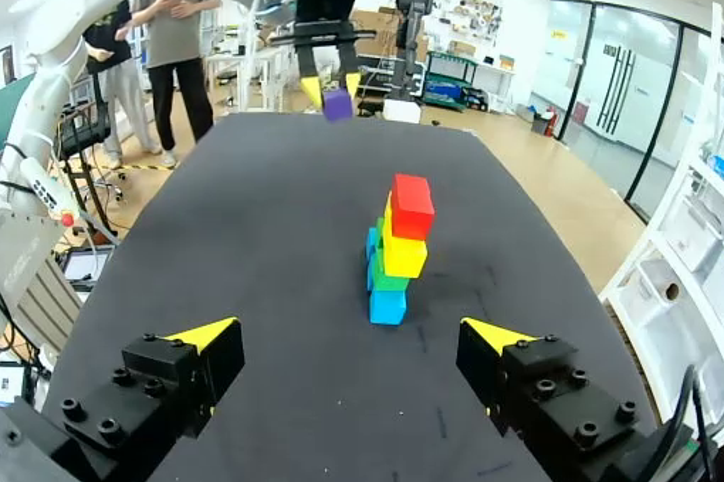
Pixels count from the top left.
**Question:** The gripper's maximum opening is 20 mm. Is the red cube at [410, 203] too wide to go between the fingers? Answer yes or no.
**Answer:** Yes

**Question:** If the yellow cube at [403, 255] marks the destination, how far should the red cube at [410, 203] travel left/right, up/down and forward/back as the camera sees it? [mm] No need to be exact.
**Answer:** 6 left; 44 down; 0 back

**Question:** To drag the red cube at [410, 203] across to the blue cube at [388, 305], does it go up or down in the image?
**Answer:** down

